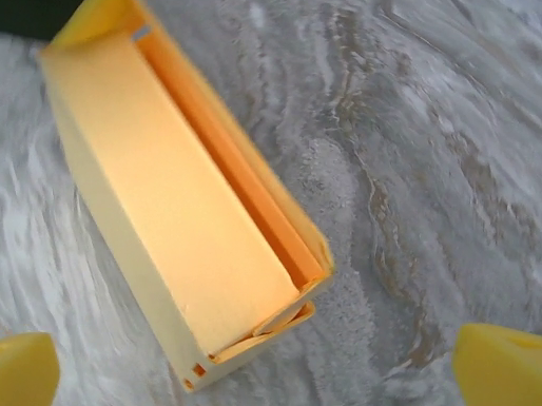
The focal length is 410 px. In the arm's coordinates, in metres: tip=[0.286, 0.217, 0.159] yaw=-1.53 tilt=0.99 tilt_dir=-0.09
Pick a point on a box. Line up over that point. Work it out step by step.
Box: at (224, 262)
Where the gripper would land: (223, 376)
Offset right in the picture ≈ -0.003 m
Offset up in the picture ≈ 0.035 m
Picture right, in the arm's axes = (cos(yaw), sin(yaw)) = (cos(-1.53), sin(-1.53)) = (0.041, -0.999)
Picture up, in the arm's axes = (-sin(yaw), cos(yaw)) = (0.999, 0.041)
Move = offset right · picture right + offset up · picture up = -0.003 · (0.041, -0.999) + 0.035 · (0.999, 0.041) = (0.035, 0.004) m
Goal = tip + move = (0.286, 0.217) + (0.035, 0.004) = (0.321, 0.221) m
Distance to move = √(0.035² + 0.004²) = 0.035 m
Lined up before the move (within 0.02 m)? 0.035 ≥ 0.02, so no
